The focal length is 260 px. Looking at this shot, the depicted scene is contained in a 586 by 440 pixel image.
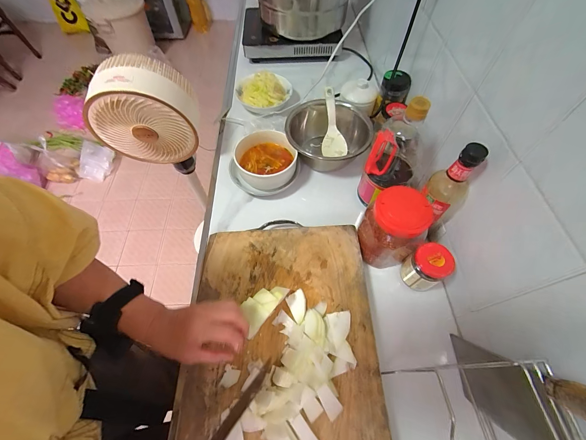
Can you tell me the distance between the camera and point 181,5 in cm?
201.8

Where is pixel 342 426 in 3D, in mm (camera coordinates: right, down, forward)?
(74, 306, 383)

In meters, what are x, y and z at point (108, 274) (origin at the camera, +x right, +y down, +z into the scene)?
(-0.253, 0.075, 0.355)

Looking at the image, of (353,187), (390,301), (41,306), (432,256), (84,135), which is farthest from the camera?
(84,135)

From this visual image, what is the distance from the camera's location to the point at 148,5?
6.417 ft

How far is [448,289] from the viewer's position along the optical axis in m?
0.52

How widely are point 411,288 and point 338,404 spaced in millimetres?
256

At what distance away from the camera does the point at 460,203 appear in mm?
474

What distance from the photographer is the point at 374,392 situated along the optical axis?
398mm

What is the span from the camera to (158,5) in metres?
1.93

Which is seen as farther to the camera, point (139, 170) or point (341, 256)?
point (139, 170)

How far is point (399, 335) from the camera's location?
0.49m

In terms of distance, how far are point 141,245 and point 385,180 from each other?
1.32 meters

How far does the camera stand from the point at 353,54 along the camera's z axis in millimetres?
902

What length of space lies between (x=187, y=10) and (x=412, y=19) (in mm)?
2322

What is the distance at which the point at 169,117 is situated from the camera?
22.33 inches

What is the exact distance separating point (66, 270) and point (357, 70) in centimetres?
97.1

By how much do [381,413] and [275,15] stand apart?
3.376ft

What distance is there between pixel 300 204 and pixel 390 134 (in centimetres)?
33.5

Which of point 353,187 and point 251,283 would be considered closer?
point 251,283

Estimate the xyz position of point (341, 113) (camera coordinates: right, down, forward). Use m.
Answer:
(0.153, -0.335, 0.818)

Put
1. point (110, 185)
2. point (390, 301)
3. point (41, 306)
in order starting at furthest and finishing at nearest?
1. point (110, 185)
2. point (390, 301)
3. point (41, 306)

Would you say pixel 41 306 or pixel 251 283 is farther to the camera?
pixel 251 283
